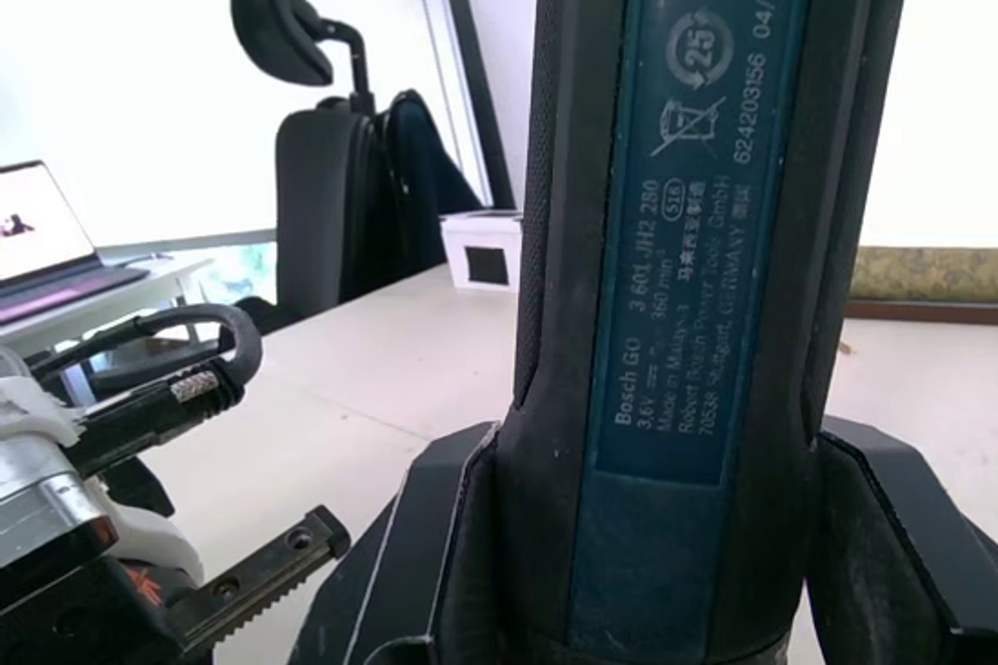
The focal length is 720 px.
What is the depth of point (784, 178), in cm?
6.3
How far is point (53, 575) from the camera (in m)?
0.135
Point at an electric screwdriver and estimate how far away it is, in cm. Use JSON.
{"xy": [704, 122], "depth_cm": 6.2}
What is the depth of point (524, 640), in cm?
8.1
